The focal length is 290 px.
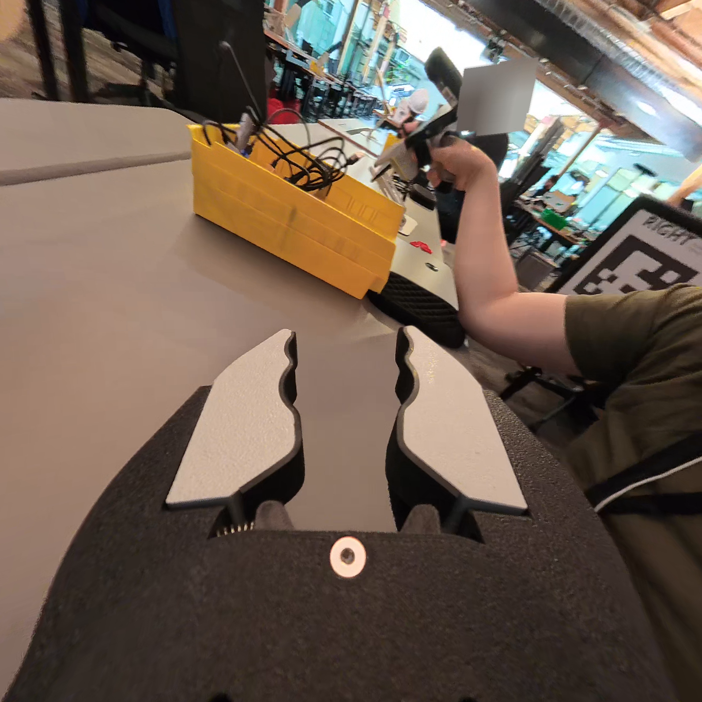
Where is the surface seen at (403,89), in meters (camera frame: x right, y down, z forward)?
(0.844, -4.204, 4.740)

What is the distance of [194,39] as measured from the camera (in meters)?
1.016

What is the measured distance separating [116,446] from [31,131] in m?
0.471

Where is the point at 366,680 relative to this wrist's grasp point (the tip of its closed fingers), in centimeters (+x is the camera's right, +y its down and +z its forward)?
(0.3, 5.1, -10.6)

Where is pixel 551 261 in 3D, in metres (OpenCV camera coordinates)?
(2.646, -1.175, 3.886)

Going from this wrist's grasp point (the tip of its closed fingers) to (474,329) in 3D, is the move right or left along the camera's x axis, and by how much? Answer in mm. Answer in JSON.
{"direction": "right", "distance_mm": 201}

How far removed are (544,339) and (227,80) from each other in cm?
150.2

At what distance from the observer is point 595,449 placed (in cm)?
33.5

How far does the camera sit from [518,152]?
4354mm

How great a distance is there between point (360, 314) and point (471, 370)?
187 millimetres

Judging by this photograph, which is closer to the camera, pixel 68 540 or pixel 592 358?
pixel 68 540

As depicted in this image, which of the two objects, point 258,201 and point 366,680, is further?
point 258,201

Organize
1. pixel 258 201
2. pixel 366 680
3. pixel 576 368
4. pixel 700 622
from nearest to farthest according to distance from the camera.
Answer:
pixel 366 680
pixel 700 622
pixel 258 201
pixel 576 368

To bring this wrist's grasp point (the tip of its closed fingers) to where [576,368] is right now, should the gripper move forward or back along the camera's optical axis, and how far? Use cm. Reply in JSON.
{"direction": "forward", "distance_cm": 25.8}

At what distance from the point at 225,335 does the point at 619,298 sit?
47.4 cm

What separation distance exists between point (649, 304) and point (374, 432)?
361mm

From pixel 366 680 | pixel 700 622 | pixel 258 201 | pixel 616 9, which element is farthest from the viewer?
pixel 616 9

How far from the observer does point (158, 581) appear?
46mm

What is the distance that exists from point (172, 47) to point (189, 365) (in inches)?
118.61

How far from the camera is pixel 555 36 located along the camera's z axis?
4205 millimetres

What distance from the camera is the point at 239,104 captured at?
124.6cm

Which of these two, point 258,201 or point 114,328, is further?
point 258,201

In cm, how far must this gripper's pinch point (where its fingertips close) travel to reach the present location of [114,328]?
21.5

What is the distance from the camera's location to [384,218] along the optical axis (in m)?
0.542

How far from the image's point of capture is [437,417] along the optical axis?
8.2 cm

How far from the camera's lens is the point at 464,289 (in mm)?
480

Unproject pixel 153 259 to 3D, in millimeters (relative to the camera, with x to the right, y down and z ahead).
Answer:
(-212, -98, 315)
